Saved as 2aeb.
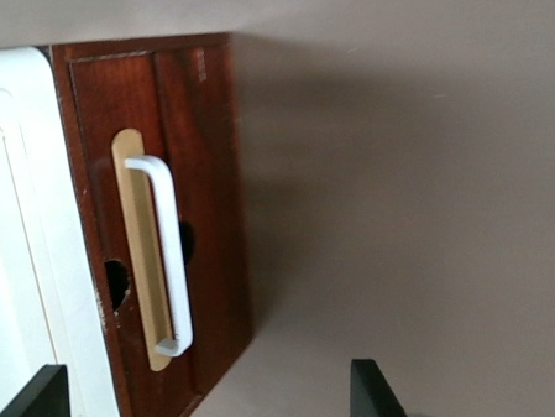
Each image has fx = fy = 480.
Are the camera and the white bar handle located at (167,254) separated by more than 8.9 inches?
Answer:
yep
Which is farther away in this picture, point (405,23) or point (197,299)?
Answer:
point (197,299)
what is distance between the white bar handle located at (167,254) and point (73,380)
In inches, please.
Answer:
4 inches
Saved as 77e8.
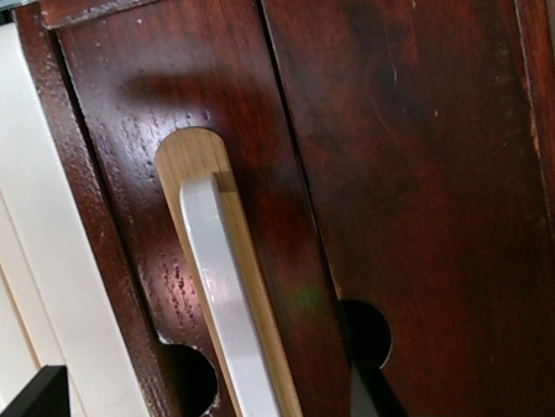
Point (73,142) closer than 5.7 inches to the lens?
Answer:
nope
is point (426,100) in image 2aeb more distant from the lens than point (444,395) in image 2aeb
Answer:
nope
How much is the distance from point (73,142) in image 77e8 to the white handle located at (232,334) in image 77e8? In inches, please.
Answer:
4 inches
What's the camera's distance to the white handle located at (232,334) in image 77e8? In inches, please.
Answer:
7 inches
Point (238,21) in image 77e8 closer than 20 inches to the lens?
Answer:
yep
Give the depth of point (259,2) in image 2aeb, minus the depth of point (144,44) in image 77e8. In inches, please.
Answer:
10 inches
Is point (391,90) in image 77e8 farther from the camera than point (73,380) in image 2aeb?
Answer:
nope
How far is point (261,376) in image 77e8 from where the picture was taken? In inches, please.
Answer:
7 inches
